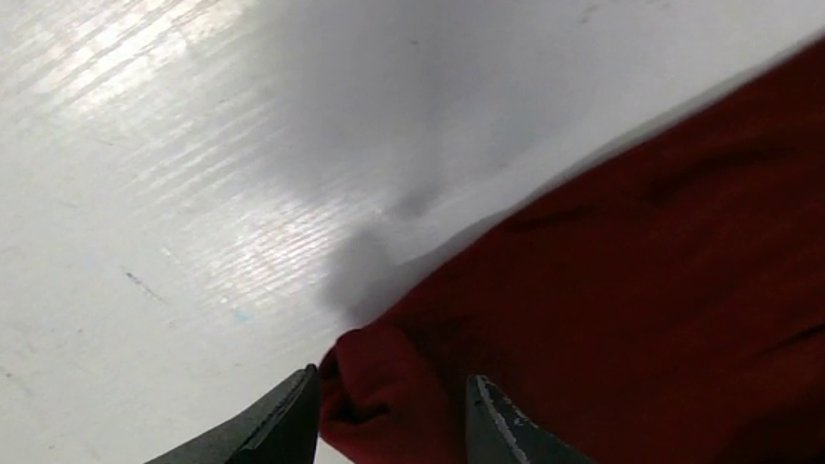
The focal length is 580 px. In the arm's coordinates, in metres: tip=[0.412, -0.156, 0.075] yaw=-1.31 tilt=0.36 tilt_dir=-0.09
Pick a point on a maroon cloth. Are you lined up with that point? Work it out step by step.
Maroon cloth: at (681, 313)
Where the gripper would land: (376, 273)
Error right in the picture ≈ 0.119 m
Error up in the picture ≈ -0.021 m
Picture right, in the arm's axes = (cos(yaw), sin(yaw)) = (cos(-1.31), sin(-1.31)) = (0.258, -0.966)
Picture up, in the arm's axes = (-sin(yaw), cos(yaw)) = (0.966, 0.258)
Move = error right · picture right + error up · picture up = 0.119 · (0.258, -0.966) + (-0.021) · (0.966, 0.258) = (0.010, -0.120) m
Goal = tip + move = (0.412, -0.156) + (0.010, -0.120) = (0.422, -0.276) m
Length of the move = √(0.010² + (-0.120)²) = 0.120 m
Lined up (within 0.02 m)? 0.120 ≥ 0.02, so no
